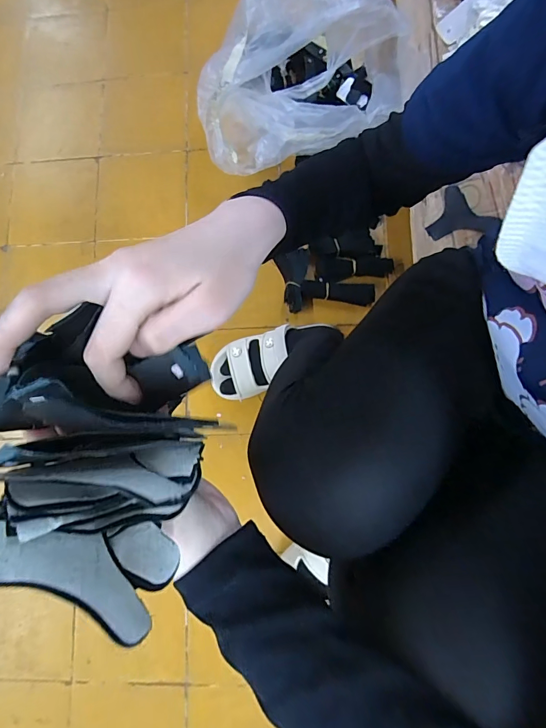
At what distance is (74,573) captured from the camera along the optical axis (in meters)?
0.19

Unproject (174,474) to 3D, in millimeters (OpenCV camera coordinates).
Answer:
(-52, 54, 209)

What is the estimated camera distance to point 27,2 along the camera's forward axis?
780 millimetres

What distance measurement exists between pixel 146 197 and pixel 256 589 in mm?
771

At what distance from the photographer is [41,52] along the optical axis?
0.77 metres

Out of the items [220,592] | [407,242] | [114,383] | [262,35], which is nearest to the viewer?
[114,383]

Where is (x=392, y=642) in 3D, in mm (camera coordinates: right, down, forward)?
(66, 157, 263)

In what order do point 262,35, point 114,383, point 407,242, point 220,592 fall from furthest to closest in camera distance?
point 407,242 > point 262,35 > point 220,592 > point 114,383

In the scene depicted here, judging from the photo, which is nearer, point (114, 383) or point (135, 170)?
point (114, 383)

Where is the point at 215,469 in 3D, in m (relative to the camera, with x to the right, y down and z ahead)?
(-0.109, 0.180, 0.736)

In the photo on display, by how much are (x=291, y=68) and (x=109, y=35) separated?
0.45m

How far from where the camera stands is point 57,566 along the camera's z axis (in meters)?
0.19

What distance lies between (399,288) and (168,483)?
387 millimetres

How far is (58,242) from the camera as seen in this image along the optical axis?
768mm

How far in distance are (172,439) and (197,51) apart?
3.120 ft

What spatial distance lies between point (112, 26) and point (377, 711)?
1.20 metres

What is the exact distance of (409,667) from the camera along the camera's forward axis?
25.6 centimetres

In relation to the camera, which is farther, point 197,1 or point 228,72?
point 197,1

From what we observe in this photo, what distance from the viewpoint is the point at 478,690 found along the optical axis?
0.843ft

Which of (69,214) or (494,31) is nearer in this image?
(494,31)

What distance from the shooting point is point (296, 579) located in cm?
25.5

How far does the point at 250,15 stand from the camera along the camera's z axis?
572 millimetres

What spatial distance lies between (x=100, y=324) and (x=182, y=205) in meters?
0.71
